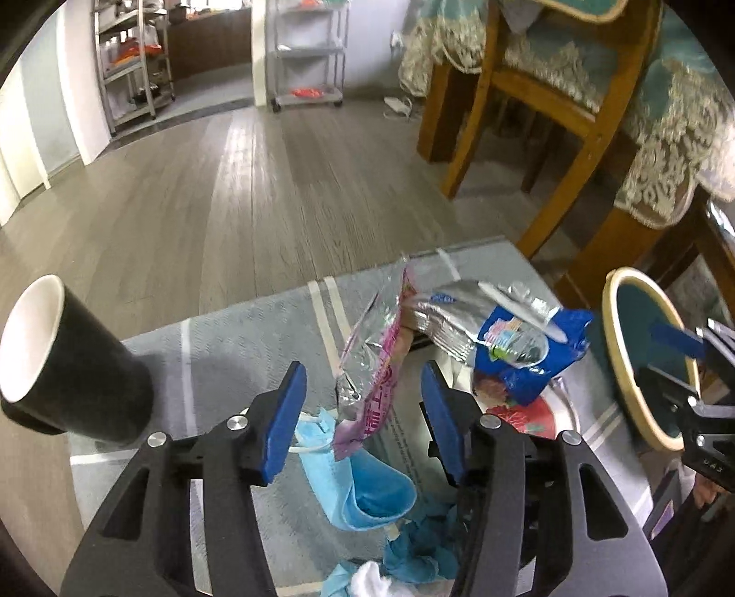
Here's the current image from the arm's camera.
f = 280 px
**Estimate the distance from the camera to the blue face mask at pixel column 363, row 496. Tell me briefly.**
Estimated at 0.120 metres.

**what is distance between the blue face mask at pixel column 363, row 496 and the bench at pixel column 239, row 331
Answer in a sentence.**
The distance is about 0.152 metres.

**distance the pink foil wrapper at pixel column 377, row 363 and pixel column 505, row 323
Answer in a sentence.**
I get 0.069 metres.

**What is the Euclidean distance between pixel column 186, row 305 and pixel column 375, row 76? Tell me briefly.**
Estimated: 1.482 metres.

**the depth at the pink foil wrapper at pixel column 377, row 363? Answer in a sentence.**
Its depth is about 0.126 metres.

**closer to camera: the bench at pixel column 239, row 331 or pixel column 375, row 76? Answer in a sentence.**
The bench at pixel column 239, row 331 is the nearer one.

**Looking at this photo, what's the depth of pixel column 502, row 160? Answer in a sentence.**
I'd estimate 0.992 metres.

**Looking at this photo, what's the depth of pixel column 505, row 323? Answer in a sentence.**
The depth is 0.132 metres.

